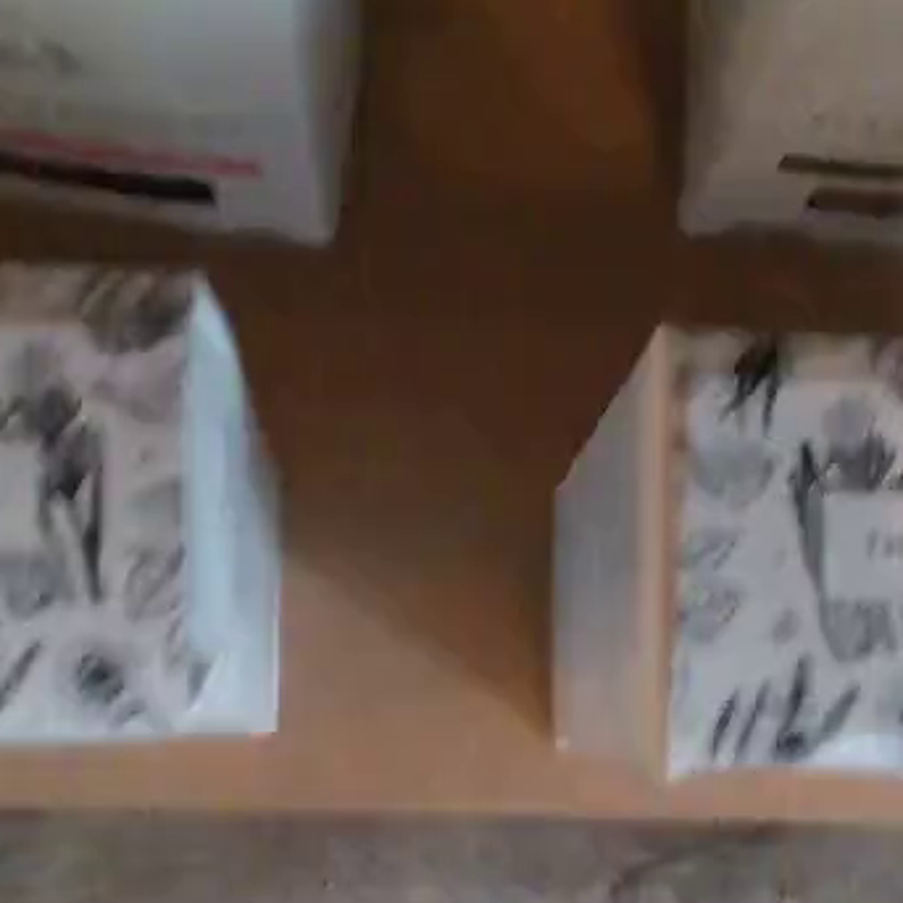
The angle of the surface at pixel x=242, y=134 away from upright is 0°.
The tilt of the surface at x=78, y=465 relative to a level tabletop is 4°.
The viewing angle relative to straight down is 10°.
